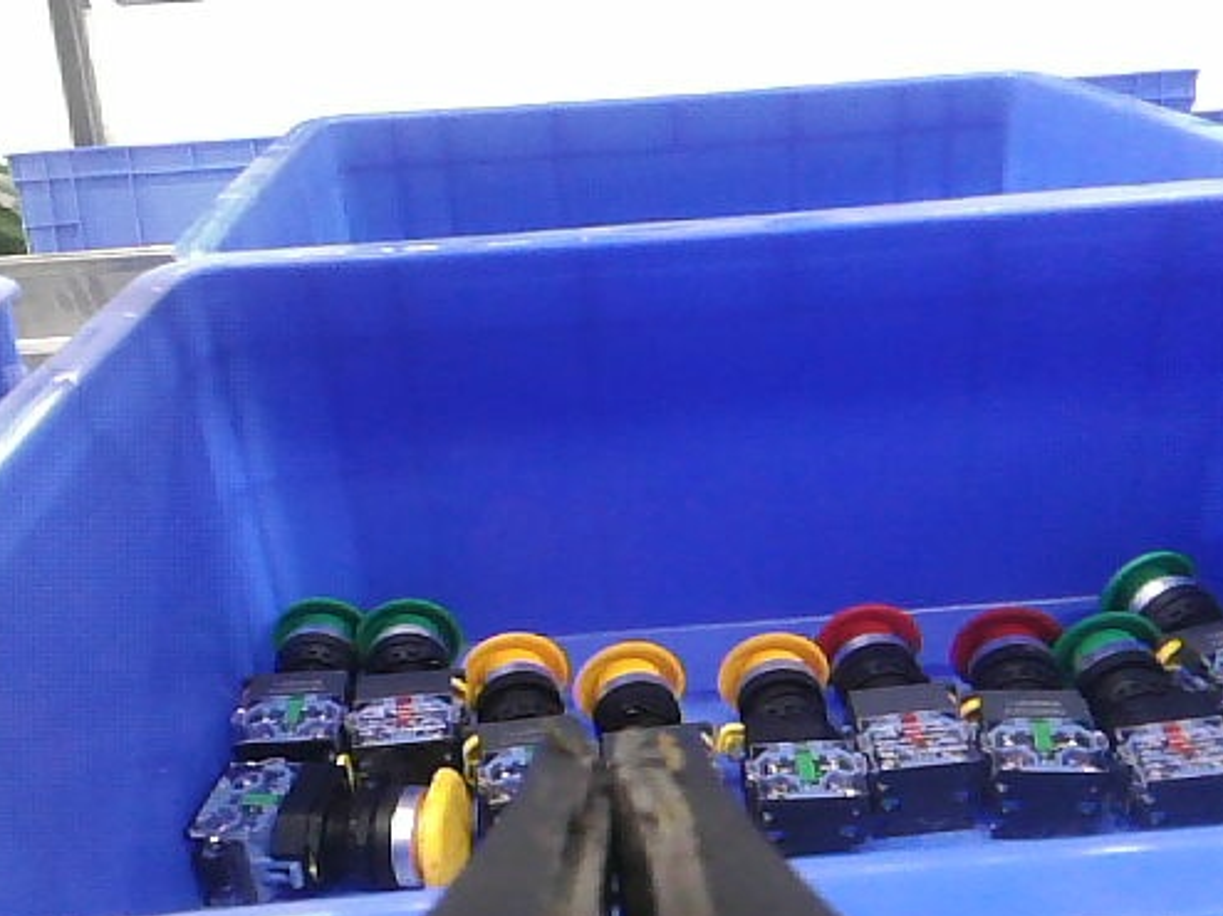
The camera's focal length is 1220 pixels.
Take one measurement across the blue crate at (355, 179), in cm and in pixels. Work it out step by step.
True span: about 42.0 cm
Edges: (229, 188), (1195, 121)
Apparent span = sqrt((1195 - 229)^2 + (188 - 121)^2) = 968 px
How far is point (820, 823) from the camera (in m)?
0.363
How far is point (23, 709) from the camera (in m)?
0.262
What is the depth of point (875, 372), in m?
0.433
